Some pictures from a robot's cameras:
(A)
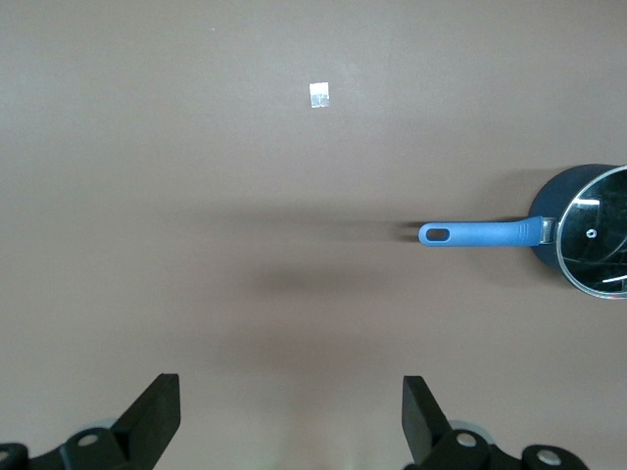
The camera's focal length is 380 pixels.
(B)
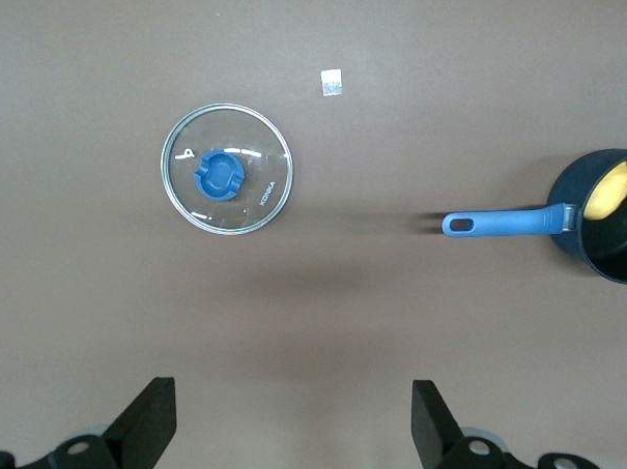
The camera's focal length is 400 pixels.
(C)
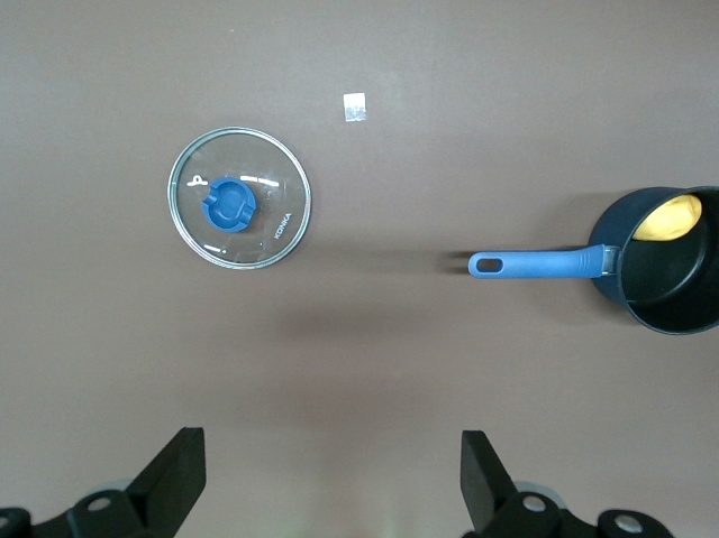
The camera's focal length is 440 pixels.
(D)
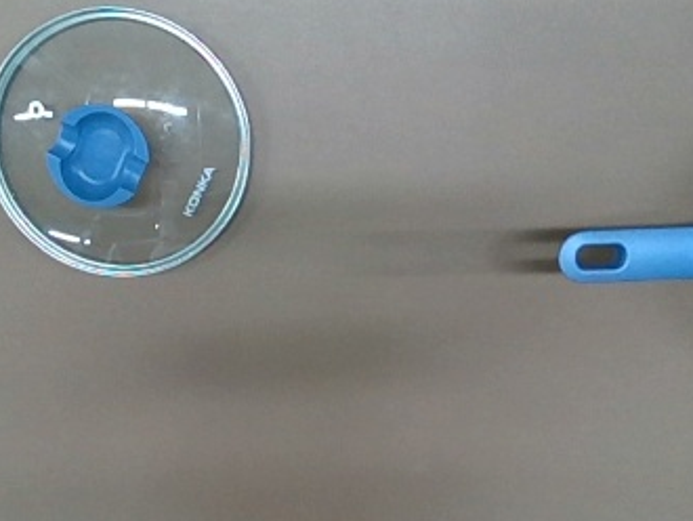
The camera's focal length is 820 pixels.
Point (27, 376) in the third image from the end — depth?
approx. 613mm
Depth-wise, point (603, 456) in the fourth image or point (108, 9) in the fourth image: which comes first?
point (108, 9) in the fourth image
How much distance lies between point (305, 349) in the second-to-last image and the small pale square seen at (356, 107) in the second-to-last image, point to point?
approx. 314mm
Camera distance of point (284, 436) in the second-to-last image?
approx. 620mm
